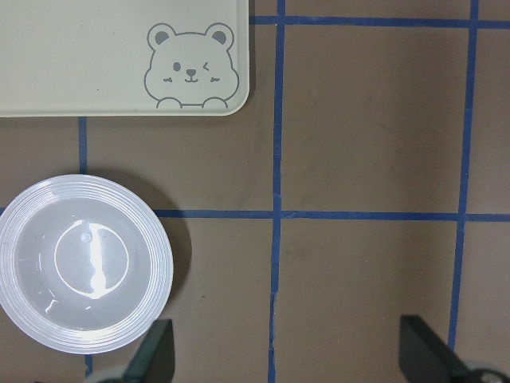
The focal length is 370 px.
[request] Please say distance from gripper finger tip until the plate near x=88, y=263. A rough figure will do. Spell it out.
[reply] Thirty-nine centimetres.
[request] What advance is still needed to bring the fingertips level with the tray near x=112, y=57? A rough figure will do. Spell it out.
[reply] Thirty-one centimetres.
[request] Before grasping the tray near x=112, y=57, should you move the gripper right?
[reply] No.
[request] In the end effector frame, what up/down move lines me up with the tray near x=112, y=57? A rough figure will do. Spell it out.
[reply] Up nineteen centimetres.
